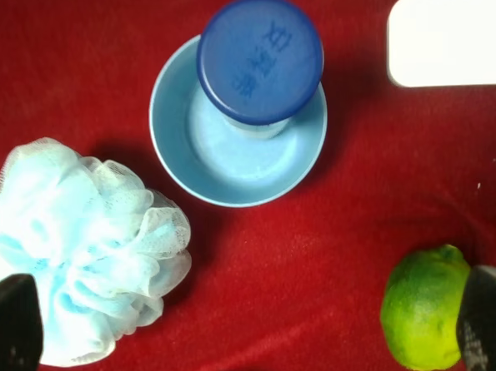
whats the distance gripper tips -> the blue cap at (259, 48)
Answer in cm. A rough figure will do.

11 cm.

